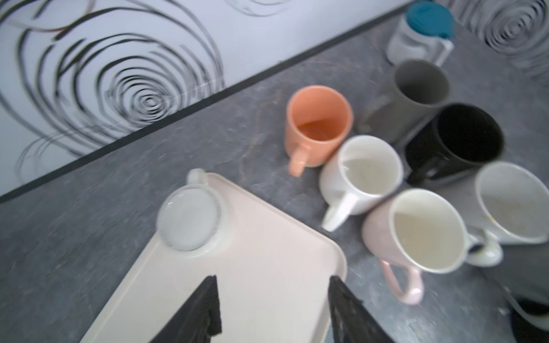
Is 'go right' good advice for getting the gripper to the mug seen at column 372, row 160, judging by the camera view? yes
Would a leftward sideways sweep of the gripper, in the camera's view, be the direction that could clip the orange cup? no
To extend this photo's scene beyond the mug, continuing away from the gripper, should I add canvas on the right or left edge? right
